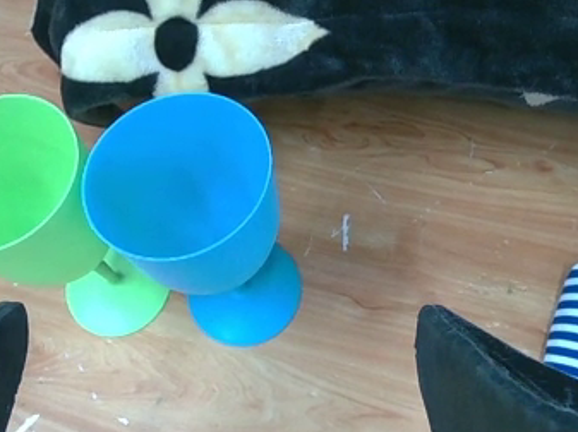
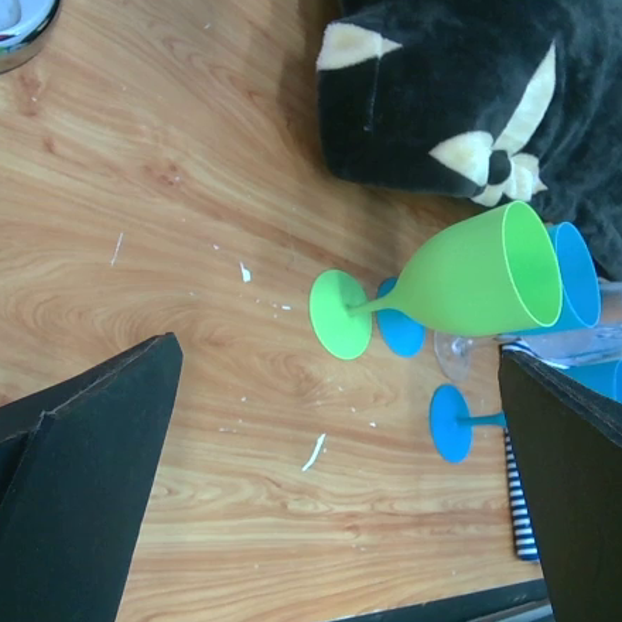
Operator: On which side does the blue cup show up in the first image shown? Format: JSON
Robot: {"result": "left"}
